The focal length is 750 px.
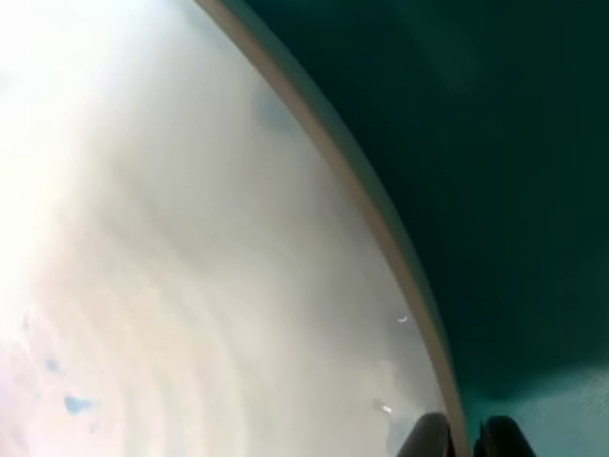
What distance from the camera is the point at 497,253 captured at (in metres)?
0.09

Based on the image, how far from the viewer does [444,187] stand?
0.09m

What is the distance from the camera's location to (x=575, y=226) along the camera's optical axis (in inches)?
3.48

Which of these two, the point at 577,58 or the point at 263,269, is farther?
the point at 263,269

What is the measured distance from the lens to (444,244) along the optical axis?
96mm

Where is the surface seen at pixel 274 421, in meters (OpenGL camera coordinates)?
(-0.004, -0.029, -0.117)

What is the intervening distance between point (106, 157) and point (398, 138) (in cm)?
4.1

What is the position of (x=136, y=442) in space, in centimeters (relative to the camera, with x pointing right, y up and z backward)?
(-2.6, -3.4, -13.0)

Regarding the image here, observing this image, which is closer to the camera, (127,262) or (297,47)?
(297,47)

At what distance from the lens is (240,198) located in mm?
102

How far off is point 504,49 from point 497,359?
43 mm

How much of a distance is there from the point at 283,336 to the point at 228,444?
24 millimetres

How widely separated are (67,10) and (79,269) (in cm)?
3.8

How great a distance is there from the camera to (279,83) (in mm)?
93

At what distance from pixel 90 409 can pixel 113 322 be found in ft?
0.06

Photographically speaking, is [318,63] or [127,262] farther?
[127,262]

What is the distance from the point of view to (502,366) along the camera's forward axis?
0.330 ft

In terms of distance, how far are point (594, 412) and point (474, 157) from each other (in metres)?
0.04

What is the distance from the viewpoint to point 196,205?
0.346 ft

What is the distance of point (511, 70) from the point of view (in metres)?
0.08

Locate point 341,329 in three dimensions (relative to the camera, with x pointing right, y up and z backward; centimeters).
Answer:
(0.5, -1.4, -10.5)
